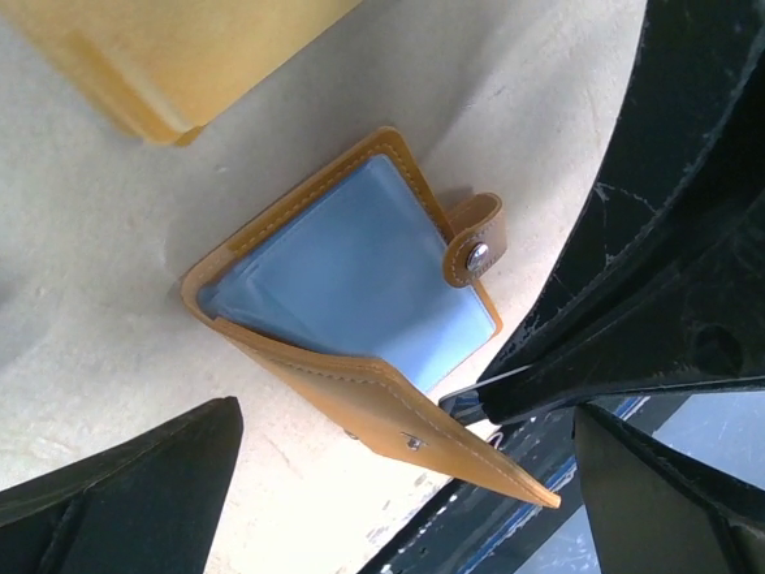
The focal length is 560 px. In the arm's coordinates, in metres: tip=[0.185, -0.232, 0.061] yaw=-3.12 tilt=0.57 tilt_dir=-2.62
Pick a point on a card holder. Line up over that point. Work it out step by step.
Card holder: at (337, 289)
Spot straight below the gripper: (402, 409)
Gap right in the picture ≈ 0.001 m
Gap up in the picture ≈ 0.013 m
Picture right, in the arm's axes = (cos(yaw), sin(yaw)) = (cos(-3.12), sin(-3.12)) = (-1.000, -0.022)
Picture up, in the arm's axes = (-sin(yaw), cos(yaw)) = (0.022, -1.000)
Move = gap right × picture right + gap up × picture up = 0.001 × (-1.000, -0.022) + 0.013 × (0.022, -1.000) = (-0.001, -0.013) m
Goal = tip + move = (0.185, -0.232) + (-0.001, -0.013) = (0.184, -0.245) m
Length of the move = √((-0.001)² + (-0.013)²) = 0.013 m
Lined up already (within 0.02 m)? 0.013 < 0.02, so yes
